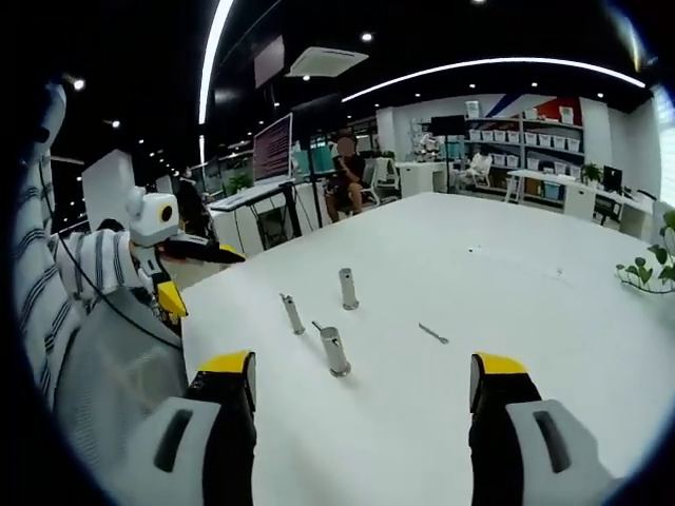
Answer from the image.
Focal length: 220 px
Looking through the camera, the spot at pixel (340,255) is about 21.1 inches away.
distance from the spot at pixel (275,153) to the spot at pixel (375,318) is roughly 27.9 inches
The vector from the spot at pixel (479,253) to the spot at pixel (523,304) has a length of 7.4 inches.
From where the picture was taken, the spot at pixel (275,153) is about 28.8 inches away.
